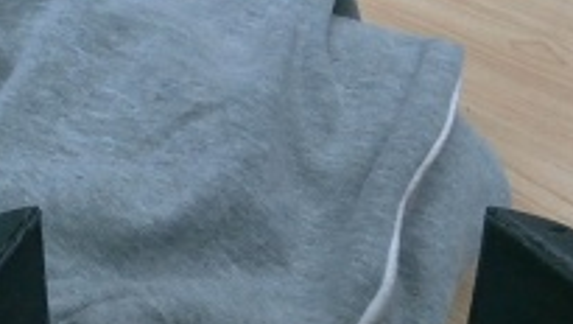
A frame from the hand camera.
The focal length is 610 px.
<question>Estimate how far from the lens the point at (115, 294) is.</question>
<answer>111 mm</answer>
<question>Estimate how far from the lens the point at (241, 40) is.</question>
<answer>165 mm</answer>
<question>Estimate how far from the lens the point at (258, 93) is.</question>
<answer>142 mm</answer>
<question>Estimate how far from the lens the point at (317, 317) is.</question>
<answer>118 mm</answer>
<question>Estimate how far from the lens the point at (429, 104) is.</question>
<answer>148 mm</answer>
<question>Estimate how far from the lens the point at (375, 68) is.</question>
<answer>161 mm</answer>
